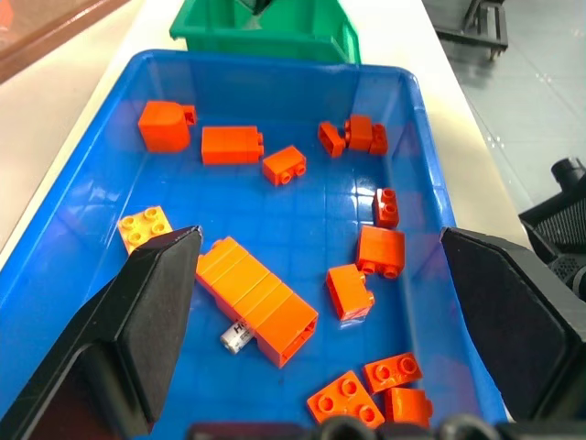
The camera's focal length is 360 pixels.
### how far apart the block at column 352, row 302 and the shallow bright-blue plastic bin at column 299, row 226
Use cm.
7.1 centimeters.

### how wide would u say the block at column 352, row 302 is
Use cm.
2.2 centimeters.

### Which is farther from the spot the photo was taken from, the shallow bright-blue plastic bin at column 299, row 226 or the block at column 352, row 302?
The shallow bright-blue plastic bin.

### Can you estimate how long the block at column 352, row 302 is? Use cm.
3.2 centimeters.

